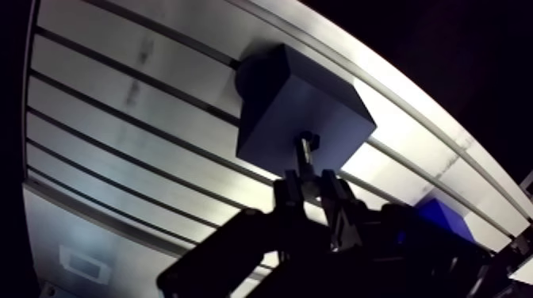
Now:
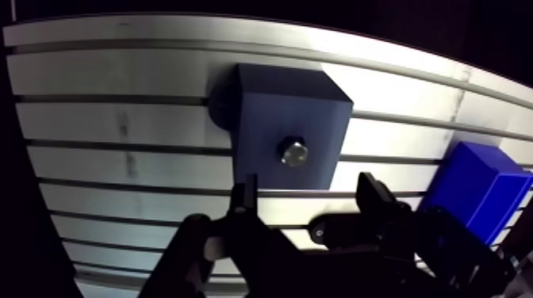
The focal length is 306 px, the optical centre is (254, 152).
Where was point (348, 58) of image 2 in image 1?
[378, 84]
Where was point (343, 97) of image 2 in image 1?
[368, 117]
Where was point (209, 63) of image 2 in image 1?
[257, 32]
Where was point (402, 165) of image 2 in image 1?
[377, 197]
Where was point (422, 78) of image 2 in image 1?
[429, 130]
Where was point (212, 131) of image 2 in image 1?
[227, 94]
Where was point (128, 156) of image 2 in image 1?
[134, 84]
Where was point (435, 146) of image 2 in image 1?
[412, 193]
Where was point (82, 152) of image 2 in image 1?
[89, 62]
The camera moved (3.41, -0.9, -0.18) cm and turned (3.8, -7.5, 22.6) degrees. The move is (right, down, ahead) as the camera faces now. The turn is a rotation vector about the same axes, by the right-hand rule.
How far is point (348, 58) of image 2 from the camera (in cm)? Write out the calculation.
In image 1: (378, 84)
Lens distortion: too large to triangulate
Depth by eye: about 25.5 cm
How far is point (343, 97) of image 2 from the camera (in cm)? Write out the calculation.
In image 1: (368, 117)
Lens distortion: too large to triangulate
Depth by eye: about 20.2 cm
